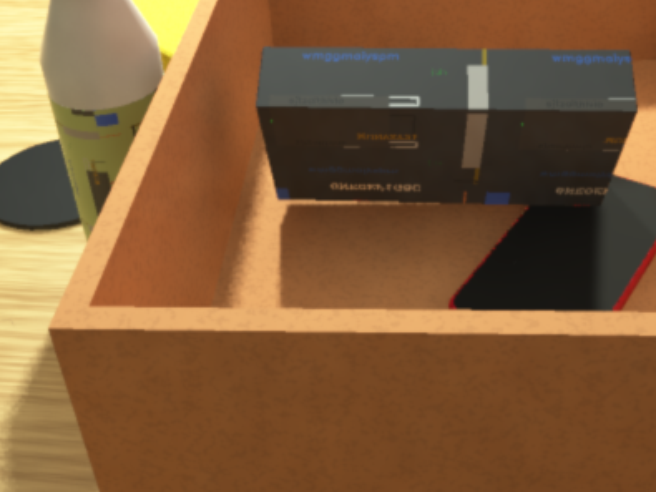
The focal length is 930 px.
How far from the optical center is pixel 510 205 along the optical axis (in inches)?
20.20

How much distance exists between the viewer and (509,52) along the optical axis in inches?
17.07

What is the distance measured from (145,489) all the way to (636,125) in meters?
0.384

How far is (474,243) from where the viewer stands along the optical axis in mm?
489

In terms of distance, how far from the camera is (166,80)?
1.322ft

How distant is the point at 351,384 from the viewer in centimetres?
29.0

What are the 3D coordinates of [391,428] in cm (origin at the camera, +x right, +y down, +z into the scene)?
(2.0, 5.8, 30.1)

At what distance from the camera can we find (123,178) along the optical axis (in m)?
0.345

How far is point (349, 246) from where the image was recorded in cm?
49.3

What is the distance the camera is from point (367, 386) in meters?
0.290

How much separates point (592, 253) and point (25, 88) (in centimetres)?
41.1

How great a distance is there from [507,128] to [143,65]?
171 mm

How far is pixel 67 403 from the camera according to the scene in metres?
0.423

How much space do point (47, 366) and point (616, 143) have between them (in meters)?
0.289

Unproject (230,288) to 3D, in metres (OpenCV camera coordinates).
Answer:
(-0.049, 0.021, 0.472)

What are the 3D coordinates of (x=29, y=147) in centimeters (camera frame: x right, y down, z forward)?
(-19.0, -6.3, 59.4)
